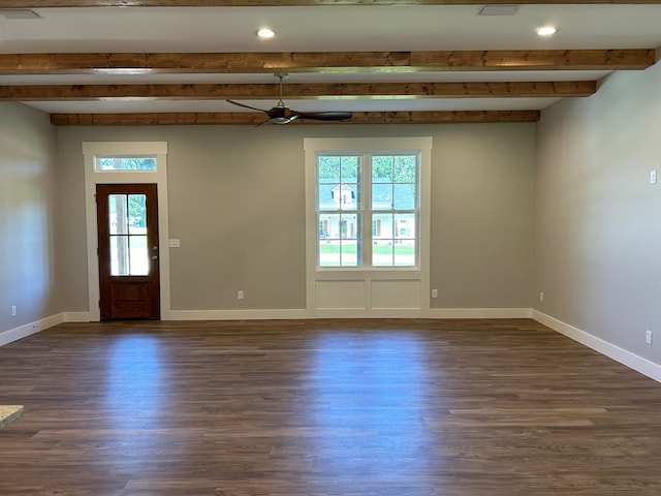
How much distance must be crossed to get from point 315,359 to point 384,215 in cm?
275

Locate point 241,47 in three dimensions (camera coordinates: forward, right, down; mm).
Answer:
(3744, -792, -1782)

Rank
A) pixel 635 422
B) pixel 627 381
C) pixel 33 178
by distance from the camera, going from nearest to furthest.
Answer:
pixel 635 422 < pixel 627 381 < pixel 33 178

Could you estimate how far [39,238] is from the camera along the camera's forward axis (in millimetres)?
5711

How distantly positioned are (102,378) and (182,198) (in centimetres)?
302

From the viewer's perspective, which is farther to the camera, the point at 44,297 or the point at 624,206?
the point at 44,297

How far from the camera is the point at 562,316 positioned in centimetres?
542

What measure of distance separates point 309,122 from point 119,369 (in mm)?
3979

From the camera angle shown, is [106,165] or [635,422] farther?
[106,165]

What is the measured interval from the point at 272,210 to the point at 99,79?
2656 millimetres

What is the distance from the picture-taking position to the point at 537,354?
14.7 ft

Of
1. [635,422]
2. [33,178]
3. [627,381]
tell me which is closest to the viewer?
[635,422]

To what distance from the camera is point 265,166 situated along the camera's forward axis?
6.19m

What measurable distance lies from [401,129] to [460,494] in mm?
5011

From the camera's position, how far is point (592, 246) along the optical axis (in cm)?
477

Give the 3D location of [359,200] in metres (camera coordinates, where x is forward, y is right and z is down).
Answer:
(6.38, 0.44, -0.71)

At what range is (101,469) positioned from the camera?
7.91ft

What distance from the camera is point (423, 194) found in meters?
6.20

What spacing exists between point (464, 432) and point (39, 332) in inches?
216

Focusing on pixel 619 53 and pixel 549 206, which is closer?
pixel 619 53

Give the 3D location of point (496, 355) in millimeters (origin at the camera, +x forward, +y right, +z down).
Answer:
(4457, 1750, 1139)

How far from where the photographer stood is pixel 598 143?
15.2ft

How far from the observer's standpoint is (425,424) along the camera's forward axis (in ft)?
9.61
